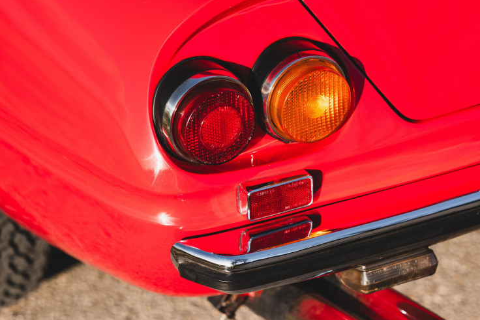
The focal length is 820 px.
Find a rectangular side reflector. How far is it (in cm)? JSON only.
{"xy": [275, 195], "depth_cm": 93.2}
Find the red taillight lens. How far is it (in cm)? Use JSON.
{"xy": [209, 119], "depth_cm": 87.9}
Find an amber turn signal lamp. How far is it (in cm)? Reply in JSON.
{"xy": [306, 99], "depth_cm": 90.2}
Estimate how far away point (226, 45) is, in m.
0.90
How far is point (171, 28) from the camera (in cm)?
88.5
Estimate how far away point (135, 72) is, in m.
0.89
